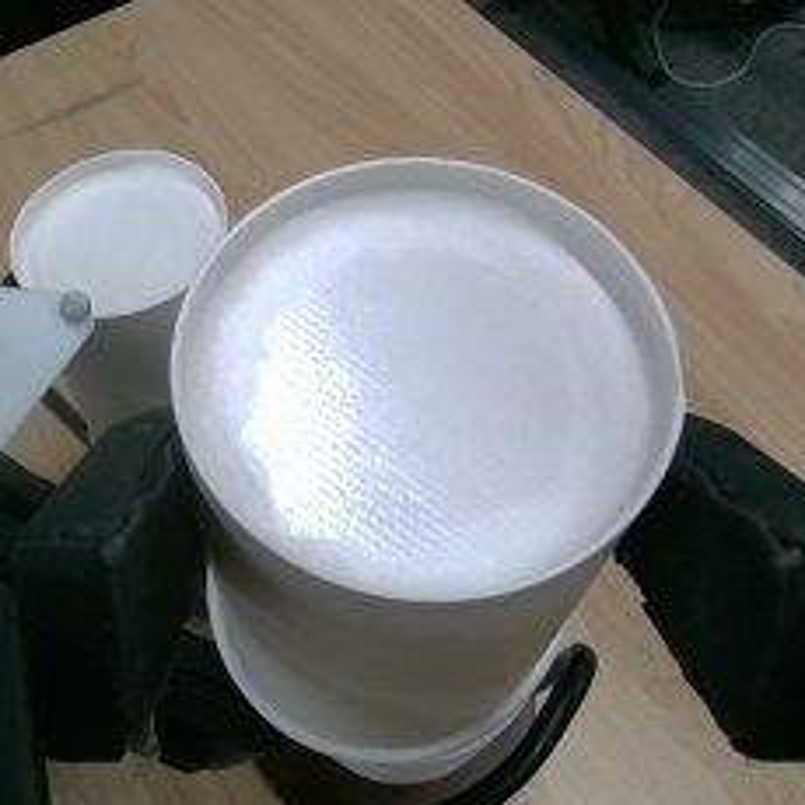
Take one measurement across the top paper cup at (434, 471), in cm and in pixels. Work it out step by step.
Physical span ~ 5.1 cm
Edges: (177, 330), (600, 563)
Span in the image = sqrt((600 - 177)**2 + (563 - 330)**2) = 483 px
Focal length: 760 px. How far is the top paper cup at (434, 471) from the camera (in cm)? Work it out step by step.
Depth = focal length * physical span / span in the image = 760 * 5.1 / 483 = 8.0 cm
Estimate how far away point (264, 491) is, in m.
0.079
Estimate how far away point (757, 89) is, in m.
1.352
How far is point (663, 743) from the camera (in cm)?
27.3
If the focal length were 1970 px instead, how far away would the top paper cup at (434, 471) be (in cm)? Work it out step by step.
Depth = focal length * physical span / span in the image = 1970 * 5.1 / 483 = 20.8 cm
